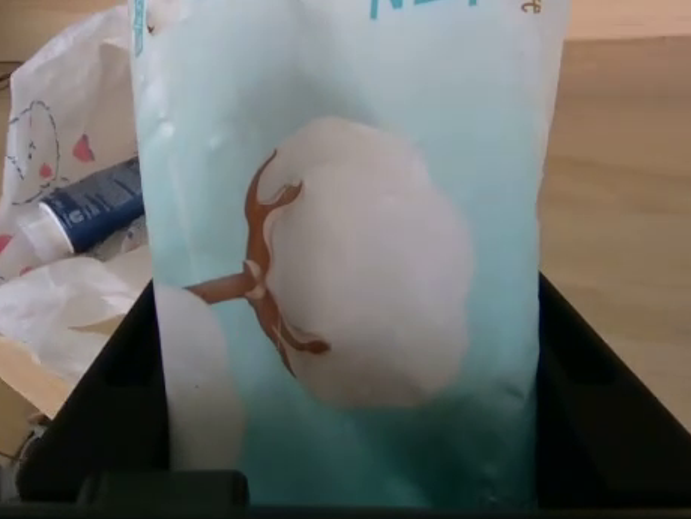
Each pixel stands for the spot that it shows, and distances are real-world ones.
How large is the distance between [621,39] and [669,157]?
7.08 inches

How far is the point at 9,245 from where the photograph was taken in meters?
0.370

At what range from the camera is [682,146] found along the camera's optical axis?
388 mm

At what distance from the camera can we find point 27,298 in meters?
0.295

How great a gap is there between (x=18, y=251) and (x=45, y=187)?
0.279ft

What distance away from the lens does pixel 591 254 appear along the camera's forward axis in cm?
33.2

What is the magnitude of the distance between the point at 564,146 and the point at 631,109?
7.5 centimetres

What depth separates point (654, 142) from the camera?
0.395 meters

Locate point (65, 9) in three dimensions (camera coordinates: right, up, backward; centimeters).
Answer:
(-39.8, 35.5, -65.8)

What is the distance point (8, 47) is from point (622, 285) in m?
0.914

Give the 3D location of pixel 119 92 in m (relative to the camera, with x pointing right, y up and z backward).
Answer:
(-0.226, 0.166, -0.467)

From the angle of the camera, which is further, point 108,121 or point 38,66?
point 108,121

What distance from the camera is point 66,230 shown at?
377mm

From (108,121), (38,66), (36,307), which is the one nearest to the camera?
(36,307)

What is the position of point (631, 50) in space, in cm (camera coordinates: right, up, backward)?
(26.8, 19.7, -48.0)

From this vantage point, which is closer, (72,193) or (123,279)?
(123,279)

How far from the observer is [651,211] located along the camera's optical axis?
1.149ft

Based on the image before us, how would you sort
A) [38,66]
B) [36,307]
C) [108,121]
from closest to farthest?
[36,307]
[38,66]
[108,121]

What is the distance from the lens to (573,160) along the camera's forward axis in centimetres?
39.4

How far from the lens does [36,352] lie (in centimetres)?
28.1

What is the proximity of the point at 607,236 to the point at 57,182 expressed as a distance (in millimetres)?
464

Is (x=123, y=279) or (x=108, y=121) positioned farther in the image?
(x=108, y=121)

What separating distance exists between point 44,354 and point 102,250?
135 mm
